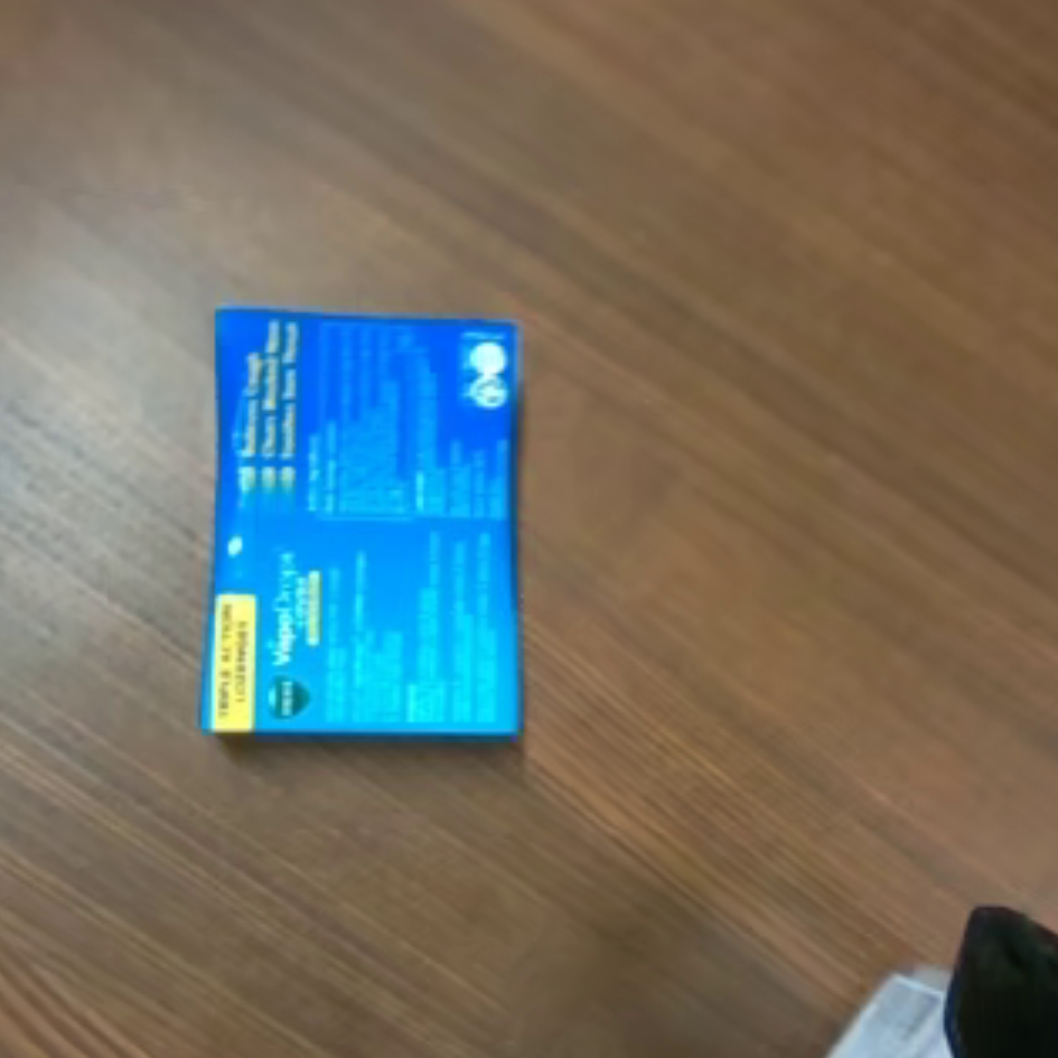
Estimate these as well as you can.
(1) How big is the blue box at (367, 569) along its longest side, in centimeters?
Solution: Roughly 11.1 centimeters.
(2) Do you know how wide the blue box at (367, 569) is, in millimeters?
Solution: Probably around 77 millimeters.
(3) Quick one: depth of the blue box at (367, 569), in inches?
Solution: 11.1 inches.
